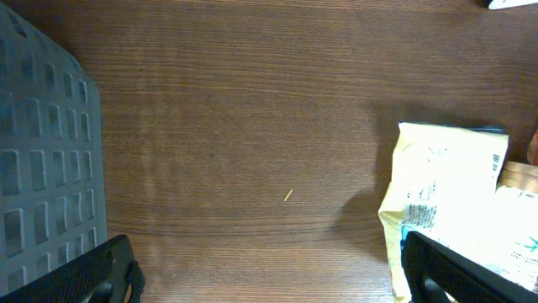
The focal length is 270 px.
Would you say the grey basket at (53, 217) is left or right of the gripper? Left.
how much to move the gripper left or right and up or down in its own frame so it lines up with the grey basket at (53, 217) 16.2 centimetres left; 6.1 centimetres down.
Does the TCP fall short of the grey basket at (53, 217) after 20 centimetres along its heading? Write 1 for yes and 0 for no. 0
